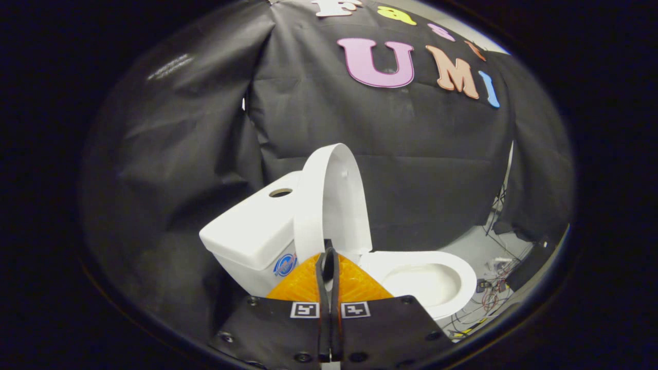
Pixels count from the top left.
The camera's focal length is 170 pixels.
I want to know how far the tank seen at <249, 234> is from the camera.
1. 0.060 m
2. 0.104 m
3. 0.181 m
3
Can you tell how far the spot at <372, 296> is from the camera?
1. 0.212 m
2. 0.077 m
3. 0.046 m
4. 0.128 m
2
The spot at <329, 86> or the spot at <222, 163>: which one is farther away from the camera?
1. the spot at <329, 86>
2. the spot at <222, 163>
1
Okay, the spot at <415, 157> versus the spot at <286, 243>: which one's closer to the camera?
1. the spot at <286, 243>
2. the spot at <415, 157>
1
